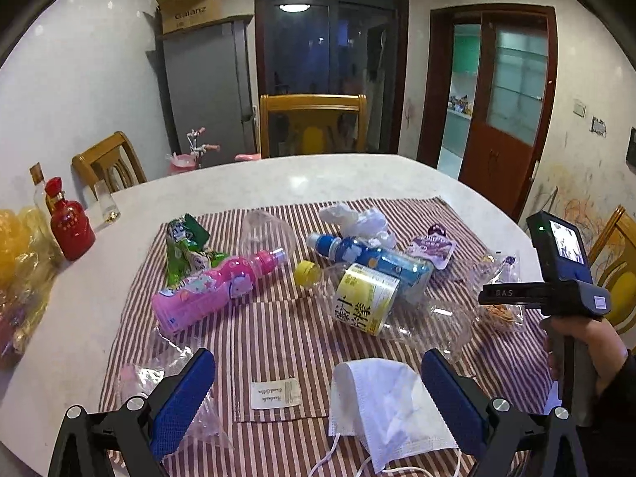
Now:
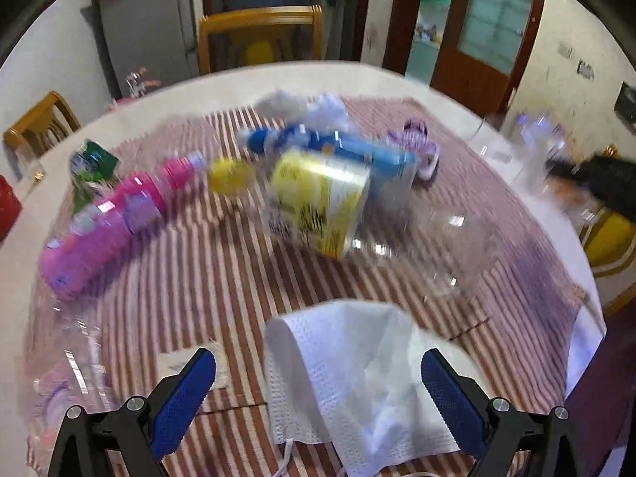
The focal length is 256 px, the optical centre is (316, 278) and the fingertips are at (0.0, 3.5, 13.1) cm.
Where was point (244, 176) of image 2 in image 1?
[317, 275]
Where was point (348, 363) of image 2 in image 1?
[376, 392]
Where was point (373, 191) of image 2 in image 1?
[399, 294]
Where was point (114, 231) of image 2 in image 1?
[219, 296]
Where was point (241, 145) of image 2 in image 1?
[310, 245]
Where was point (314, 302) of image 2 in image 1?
[357, 358]
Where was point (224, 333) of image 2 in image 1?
[299, 374]
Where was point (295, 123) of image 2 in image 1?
[350, 232]
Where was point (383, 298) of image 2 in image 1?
[400, 360]
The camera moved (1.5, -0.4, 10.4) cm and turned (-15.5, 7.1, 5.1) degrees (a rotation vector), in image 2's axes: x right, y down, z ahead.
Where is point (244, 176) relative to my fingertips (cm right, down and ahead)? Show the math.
Match in image 1: (317, 275)
Lens distortion: too large to triangulate
Estimated depth ≈ 17.3 cm
Right of the camera ≈ -5.3 cm
Down from the camera ≈ -7.5 cm
From the fingertips = (right, down, depth) - fingertips = (-5.3, -7.5, 17.3) - (0.0, 3.5, 13.1) = (-5.3, -11.0, 4.2) cm
If I closed now, would that point be between the fingertips? no
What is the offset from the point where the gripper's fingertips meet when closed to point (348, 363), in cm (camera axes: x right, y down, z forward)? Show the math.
Match in image 1: (376, 392)
Lens distortion: too large to triangulate
Estimated depth ≈ 10.7 cm
Right of the camera ≈ 1.4 cm
Down from the camera ≈ 3.7 cm
From the fingertips = (right, down, depth) - fingertips = (1.4, 3.7, 10.7) - (0.0, 3.5, 13.1) = (1.4, 0.2, -2.4) cm
If I closed now, would that point be between the fingertips? yes
